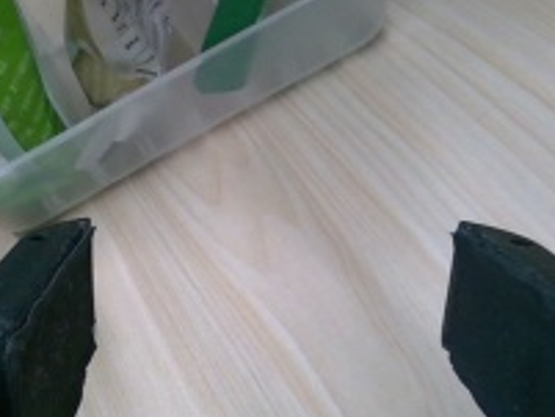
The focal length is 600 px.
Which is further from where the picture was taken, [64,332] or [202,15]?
[202,15]

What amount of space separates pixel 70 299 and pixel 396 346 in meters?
0.153

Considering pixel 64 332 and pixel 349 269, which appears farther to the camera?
pixel 349 269

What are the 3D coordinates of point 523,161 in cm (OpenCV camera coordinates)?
(9.5, -1.8, 24.6)

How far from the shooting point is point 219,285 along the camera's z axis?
243 mm

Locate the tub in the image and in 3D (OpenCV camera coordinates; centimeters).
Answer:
(318,1), at (1.6, -8.6, 25.3)

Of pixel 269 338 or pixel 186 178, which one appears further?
pixel 186 178

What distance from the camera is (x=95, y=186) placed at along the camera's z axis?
0.892 ft

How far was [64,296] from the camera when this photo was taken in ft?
0.272

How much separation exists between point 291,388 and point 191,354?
4.1 cm

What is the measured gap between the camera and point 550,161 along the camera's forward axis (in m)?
0.243

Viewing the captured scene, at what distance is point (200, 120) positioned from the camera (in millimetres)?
273

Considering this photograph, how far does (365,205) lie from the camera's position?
25.0cm

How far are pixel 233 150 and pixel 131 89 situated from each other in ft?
0.180

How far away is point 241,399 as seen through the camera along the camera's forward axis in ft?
0.709

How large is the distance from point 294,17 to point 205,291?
119mm

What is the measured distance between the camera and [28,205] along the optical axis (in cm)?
25.8

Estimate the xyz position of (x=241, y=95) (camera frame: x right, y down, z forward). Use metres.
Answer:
(-0.017, -0.052, 0.275)
